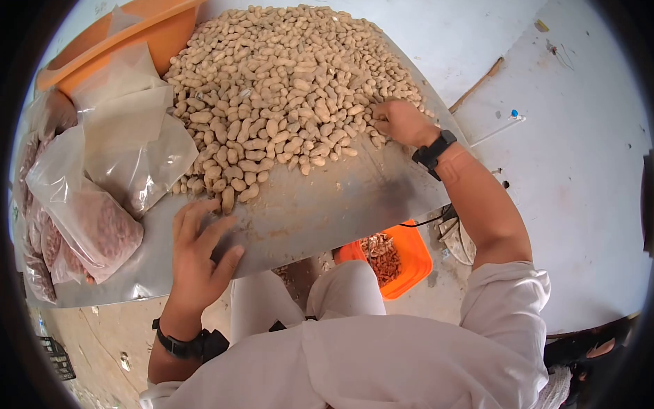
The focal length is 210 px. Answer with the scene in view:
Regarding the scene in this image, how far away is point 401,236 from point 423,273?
0.21 meters

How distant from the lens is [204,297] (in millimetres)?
206

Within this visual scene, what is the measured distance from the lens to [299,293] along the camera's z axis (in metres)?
0.98

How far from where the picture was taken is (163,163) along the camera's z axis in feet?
0.82

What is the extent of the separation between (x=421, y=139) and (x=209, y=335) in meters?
0.42

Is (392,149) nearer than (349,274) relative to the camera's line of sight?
Yes

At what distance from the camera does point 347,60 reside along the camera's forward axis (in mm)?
452

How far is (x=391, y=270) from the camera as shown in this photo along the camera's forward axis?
1011 millimetres

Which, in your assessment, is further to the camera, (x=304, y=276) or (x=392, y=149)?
(x=304, y=276)

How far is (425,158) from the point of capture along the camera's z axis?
11.71 inches

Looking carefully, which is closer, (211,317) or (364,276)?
(364,276)

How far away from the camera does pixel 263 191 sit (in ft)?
1.02

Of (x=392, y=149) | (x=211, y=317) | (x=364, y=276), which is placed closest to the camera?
(x=392, y=149)

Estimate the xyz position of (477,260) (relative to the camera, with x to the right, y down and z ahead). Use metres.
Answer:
(0.226, 0.085, 0.254)

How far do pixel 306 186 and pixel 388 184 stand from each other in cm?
14.8

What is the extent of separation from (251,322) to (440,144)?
0.54m

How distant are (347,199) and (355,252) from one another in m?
0.51

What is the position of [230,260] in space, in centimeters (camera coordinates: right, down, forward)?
(-11.7, 6.8, 23.5)

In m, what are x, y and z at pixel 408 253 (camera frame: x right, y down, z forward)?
(0.398, 0.242, 0.978)

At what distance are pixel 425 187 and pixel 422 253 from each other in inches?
23.48

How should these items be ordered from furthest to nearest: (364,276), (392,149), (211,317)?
(211,317) → (364,276) → (392,149)

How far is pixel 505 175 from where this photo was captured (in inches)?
52.91

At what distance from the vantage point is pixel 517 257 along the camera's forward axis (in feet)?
0.63
